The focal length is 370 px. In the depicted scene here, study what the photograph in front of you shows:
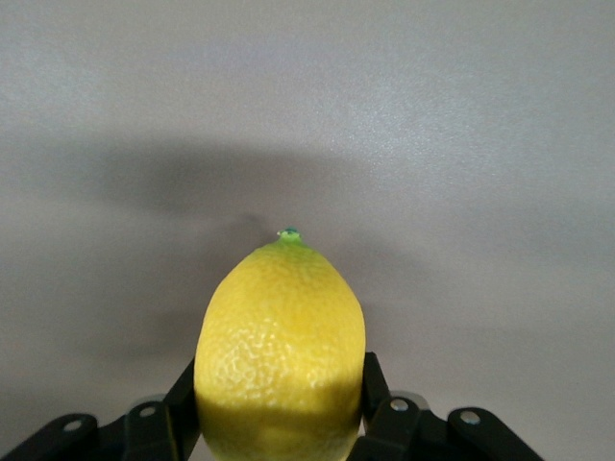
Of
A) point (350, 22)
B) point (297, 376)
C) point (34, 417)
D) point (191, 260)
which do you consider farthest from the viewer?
point (34, 417)

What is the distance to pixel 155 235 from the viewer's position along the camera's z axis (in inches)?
7.57

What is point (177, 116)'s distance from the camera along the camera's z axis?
18.0cm

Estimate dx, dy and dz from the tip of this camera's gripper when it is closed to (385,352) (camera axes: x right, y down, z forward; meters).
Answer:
(0.053, 0.007, 0.041)

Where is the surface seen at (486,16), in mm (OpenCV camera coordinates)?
(82, -100, 170)

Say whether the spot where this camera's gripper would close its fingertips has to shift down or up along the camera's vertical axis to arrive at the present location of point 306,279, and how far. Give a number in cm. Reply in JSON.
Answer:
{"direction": "up", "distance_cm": 4.4}

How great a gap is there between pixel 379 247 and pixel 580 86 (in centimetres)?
12.3

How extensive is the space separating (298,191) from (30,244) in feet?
0.473

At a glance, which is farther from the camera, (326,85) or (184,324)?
(184,324)

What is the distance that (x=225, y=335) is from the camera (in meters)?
0.117

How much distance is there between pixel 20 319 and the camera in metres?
0.202

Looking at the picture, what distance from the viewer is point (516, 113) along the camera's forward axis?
17.9 cm

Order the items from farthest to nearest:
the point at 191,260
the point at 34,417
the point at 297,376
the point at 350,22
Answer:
the point at 34,417 > the point at 191,260 > the point at 350,22 > the point at 297,376

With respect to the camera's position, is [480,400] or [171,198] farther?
[480,400]

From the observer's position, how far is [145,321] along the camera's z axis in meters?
0.202

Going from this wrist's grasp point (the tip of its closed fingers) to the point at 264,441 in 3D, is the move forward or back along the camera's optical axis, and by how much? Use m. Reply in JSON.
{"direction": "back", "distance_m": 0.056}

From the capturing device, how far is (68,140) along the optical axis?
0.599 ft

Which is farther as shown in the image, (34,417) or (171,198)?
(34,417)

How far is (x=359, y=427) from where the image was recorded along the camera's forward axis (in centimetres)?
13.9

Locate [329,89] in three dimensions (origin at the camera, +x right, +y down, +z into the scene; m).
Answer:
(0.009, -0.068, 0.177)

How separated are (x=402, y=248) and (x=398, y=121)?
0.064m

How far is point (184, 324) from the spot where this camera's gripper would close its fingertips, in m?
0.070

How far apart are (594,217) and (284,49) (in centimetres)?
17.7

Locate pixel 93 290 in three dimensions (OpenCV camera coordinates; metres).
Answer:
(-0.116, 0.031, 0.199)

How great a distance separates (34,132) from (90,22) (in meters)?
0.060

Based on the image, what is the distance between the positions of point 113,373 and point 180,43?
0.179 meters

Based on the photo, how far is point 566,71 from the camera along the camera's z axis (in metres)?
0.175
